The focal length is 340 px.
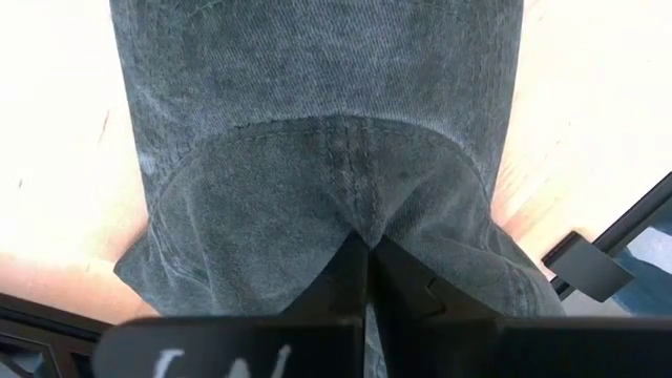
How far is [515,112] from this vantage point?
157 millimetres

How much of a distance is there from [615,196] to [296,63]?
192 mm

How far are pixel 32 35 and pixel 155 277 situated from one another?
0.348 feet

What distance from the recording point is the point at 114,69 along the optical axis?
5.09 inches

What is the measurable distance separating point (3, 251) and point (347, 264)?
0.588 feet

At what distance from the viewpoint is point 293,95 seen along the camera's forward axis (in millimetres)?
111

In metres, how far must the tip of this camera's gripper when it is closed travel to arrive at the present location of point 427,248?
0.024

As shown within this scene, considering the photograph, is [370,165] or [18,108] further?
[18,108]

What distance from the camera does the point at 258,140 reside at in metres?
0.115

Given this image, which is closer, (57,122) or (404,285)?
(404,285)

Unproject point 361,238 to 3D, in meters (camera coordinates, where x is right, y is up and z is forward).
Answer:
(0.007, -0.014, 0.101)

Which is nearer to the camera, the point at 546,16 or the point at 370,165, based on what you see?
the point at 370,165

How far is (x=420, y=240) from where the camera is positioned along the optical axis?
0.119m

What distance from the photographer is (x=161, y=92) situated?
0.387 ft

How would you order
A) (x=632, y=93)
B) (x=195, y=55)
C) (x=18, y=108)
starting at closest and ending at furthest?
(x=195, y=55), (x=18, y=108), (x=632, y=93)

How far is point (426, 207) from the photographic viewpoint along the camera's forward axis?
121mm

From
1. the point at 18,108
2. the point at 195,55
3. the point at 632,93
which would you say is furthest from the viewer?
the point at 632,93

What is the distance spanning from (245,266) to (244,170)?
0.119 feet

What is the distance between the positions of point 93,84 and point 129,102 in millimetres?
20

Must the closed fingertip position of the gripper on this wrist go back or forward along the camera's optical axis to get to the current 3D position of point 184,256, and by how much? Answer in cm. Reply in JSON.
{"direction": "forward", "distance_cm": 3.3}

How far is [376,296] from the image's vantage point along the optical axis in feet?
0.302

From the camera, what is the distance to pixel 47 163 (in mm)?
143

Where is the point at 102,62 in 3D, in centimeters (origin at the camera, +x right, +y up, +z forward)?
(-9.0, 4.9, 12.8)

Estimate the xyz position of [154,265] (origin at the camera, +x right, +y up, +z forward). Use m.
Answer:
(-0.085, -0.033, 0.156)

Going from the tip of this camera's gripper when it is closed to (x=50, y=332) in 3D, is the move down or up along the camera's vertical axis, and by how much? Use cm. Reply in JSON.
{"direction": "down", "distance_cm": 5.2}

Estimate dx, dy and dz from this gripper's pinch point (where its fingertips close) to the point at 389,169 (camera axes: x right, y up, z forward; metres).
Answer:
(0.007, 0.027, 0.003)
